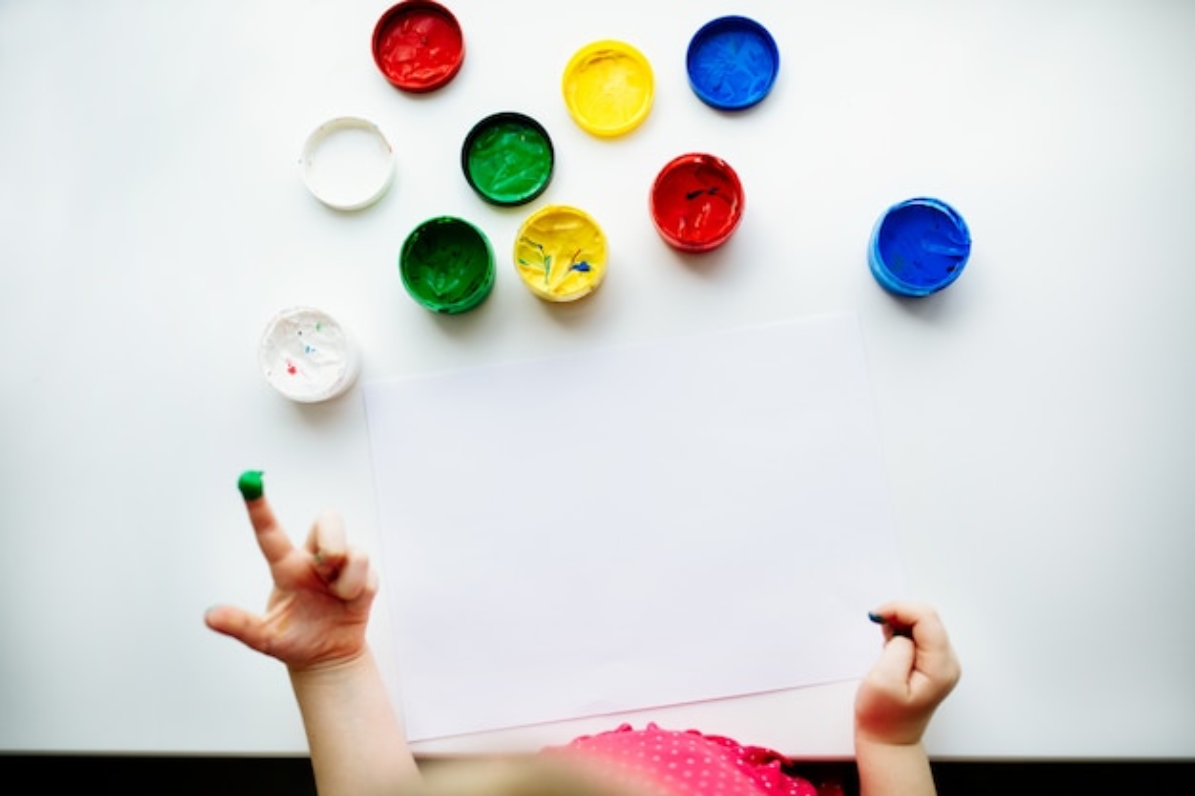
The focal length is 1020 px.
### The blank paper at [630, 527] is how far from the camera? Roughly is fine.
59 cm

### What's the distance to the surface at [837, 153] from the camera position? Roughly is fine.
60 cm

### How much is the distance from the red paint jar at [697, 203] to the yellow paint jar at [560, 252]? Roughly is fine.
9 cm

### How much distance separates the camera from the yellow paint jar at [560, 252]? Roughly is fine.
59 cm

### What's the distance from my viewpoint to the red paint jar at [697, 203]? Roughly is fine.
60 cm

